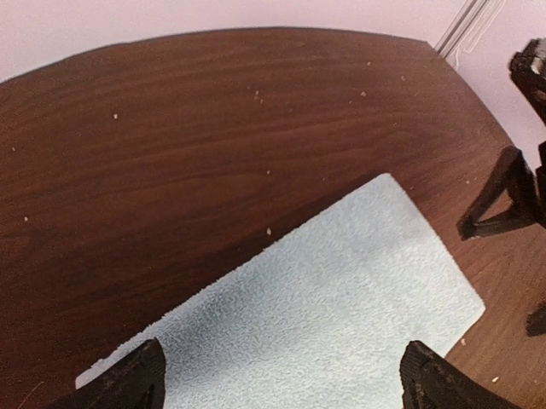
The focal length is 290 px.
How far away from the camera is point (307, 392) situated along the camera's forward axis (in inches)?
6.34

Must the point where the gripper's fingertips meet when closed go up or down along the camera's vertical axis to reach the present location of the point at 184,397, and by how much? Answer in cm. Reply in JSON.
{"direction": "down", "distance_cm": 5.9}

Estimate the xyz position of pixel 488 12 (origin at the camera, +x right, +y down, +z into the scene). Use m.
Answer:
(0.436, -0.422, 0.390)

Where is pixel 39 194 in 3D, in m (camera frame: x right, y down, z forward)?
(-0.199, -0.016, 0.180)

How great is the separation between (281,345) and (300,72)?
29.4cm

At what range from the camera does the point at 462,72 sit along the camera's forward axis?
1.684ft

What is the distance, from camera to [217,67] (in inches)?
11.31

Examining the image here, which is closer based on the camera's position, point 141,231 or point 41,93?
point 141,231

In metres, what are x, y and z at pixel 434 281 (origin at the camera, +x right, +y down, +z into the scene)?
(0.135, 0.060, 0.222)

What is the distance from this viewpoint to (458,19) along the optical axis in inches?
17.40

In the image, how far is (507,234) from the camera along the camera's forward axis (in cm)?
28.7

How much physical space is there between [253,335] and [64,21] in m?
0.38

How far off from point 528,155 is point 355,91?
1.432 feet

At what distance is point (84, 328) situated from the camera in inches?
5.97

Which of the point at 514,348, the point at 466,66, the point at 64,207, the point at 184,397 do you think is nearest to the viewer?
the point at 184,397

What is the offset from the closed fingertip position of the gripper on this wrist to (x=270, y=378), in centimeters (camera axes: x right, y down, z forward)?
(-0.8, 5.1, 6.7)

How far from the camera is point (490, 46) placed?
1.393 feet

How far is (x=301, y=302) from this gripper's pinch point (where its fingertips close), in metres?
0.10

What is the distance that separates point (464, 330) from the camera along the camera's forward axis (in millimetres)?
205

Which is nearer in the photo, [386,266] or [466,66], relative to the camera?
[386,266]

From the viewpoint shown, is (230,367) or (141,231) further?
(141,231)

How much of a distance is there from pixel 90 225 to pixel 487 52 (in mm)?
731

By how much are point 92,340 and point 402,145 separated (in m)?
0.34

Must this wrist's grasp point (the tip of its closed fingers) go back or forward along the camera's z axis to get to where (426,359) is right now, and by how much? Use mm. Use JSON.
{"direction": "back", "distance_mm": 18}

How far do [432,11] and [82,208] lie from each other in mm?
643

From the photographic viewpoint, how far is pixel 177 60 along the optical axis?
28.0 cm

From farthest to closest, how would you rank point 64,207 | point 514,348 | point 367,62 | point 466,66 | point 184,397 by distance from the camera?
point 466,66 > point 367,62 > point 514,348 > point 64,207 > point 184,397
